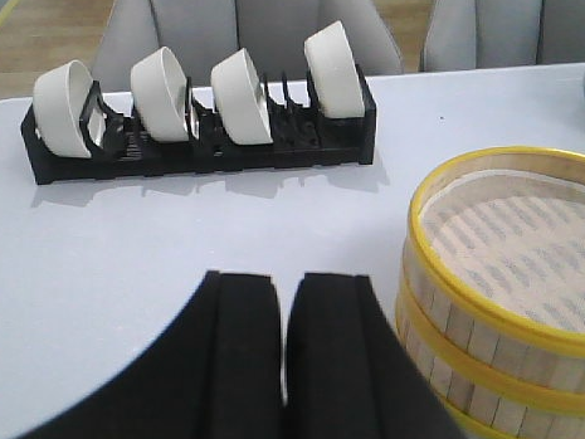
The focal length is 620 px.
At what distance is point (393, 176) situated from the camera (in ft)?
2.38

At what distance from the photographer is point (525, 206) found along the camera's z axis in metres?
0.53

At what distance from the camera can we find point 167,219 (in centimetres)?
66.9

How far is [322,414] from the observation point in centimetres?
7.9

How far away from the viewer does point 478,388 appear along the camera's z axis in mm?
444

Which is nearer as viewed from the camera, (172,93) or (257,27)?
(172,93)

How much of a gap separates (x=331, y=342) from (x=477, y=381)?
38.1cm

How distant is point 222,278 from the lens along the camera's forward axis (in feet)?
0.36

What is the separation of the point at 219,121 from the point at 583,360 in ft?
1.65

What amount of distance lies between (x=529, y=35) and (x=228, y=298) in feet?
3.64

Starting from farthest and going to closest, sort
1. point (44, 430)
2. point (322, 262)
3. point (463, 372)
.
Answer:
point (322, 262) > point (463, 372) > point (44, 430)

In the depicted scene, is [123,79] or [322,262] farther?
[123,79]

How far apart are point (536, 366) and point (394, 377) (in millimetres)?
355

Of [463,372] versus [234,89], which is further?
[234,89]

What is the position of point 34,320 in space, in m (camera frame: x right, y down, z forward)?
(-0.231, 0.090, 0.561)

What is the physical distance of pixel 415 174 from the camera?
72.7 centimetres

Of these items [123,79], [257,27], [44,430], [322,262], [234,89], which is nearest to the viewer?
[44,430]

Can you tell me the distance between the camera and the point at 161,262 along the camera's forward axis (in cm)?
61.8

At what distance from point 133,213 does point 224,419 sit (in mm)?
623

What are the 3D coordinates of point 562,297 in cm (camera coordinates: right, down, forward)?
(19.3, 5.5, 45.1)

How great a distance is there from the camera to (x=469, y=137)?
0.79 m

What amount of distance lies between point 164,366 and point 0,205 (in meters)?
0.68

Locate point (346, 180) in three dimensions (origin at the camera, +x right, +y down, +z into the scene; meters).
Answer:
(0.063, -0.046, 0.720)
